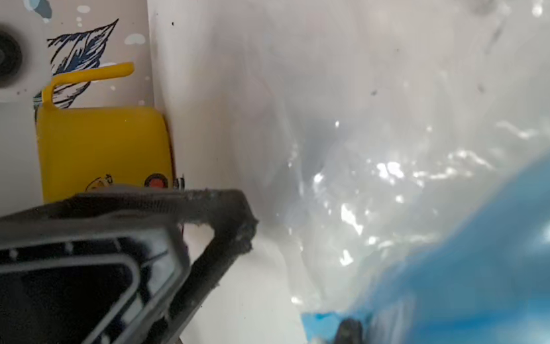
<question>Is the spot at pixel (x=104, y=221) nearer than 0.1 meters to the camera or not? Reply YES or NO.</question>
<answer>NO</answer>
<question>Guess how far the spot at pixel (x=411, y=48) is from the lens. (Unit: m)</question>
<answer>0.103 meters</answer>
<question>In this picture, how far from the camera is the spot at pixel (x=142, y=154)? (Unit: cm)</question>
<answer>51.7 centimeters</answer>
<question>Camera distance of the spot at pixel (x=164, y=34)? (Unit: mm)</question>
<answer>516 millimeters</answer>
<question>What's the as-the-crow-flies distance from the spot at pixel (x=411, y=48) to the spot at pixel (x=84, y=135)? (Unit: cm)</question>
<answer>45.9 centimeters</answer>
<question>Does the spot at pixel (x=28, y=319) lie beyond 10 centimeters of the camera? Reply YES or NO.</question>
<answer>YES</answer>
